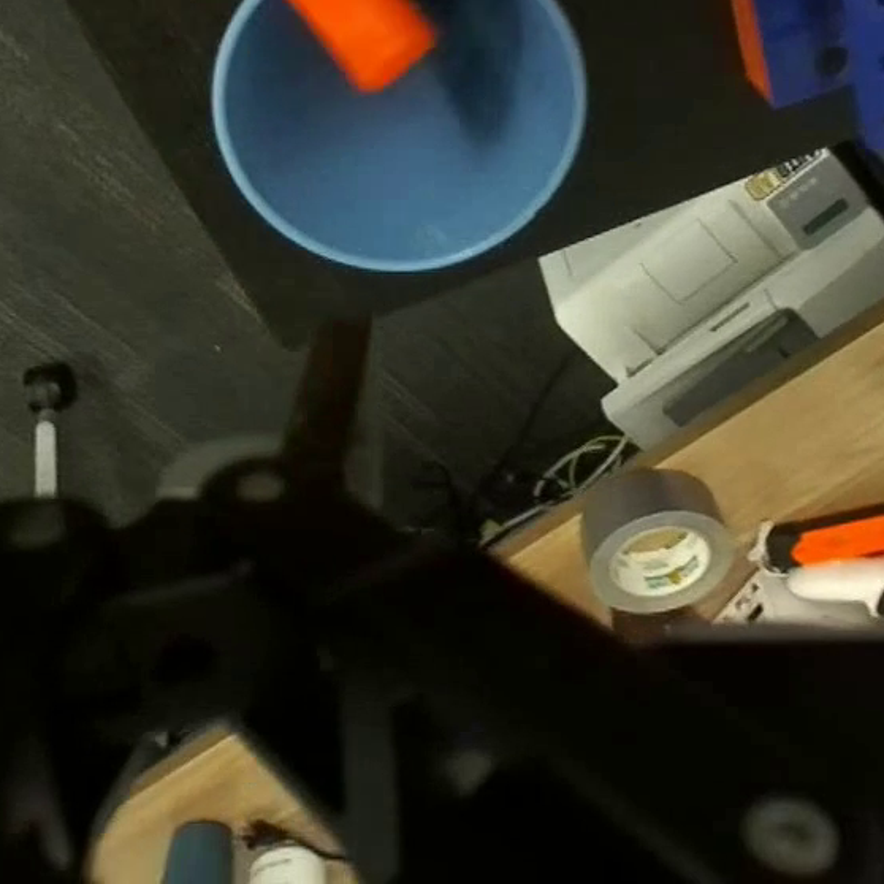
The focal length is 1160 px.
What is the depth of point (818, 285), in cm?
142.7
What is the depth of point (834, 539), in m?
0.97
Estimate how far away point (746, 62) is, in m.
0.44
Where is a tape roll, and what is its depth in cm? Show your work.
Pixel: (655, 537)
Edge pixels: (586, 557), (718, 522)
Span in the image = sqrt((718 - 586)^2 + (557 - 522)^2) = 137 px
Actual span ≈ 10.7 cm
Distance from the camera = focal length * actual span / span in the image = 1160 * 10.7 / 137 = 90.6 cm
